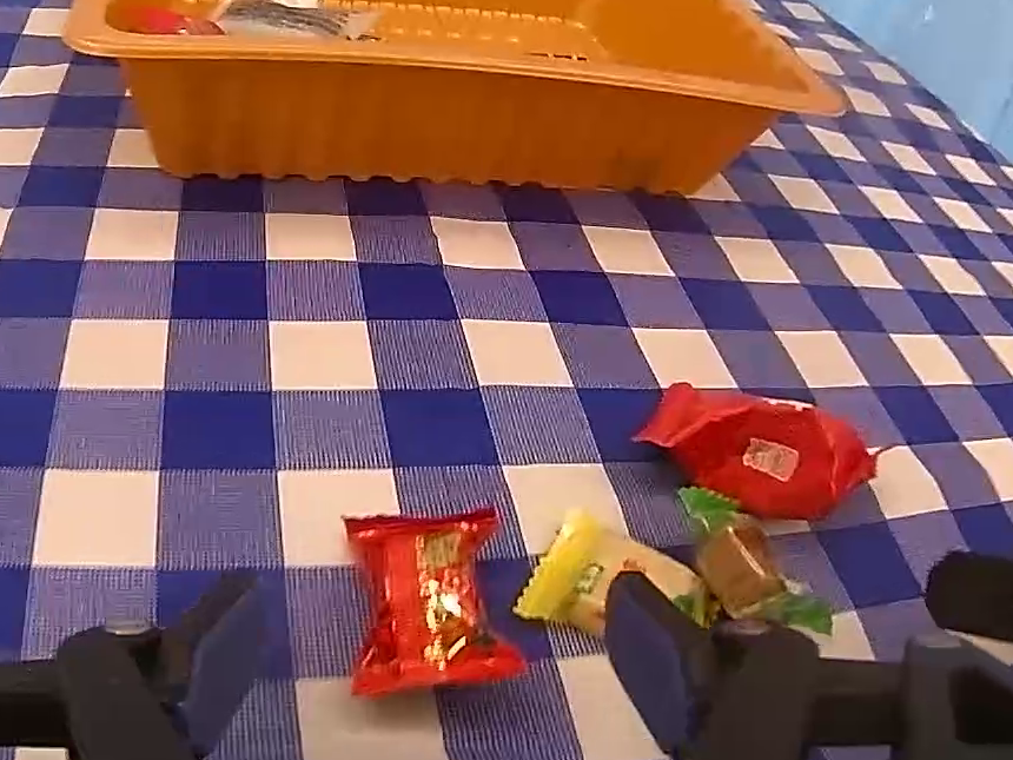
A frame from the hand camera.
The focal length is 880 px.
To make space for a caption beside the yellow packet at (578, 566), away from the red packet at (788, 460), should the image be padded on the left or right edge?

left

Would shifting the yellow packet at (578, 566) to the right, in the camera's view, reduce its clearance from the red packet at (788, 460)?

yes

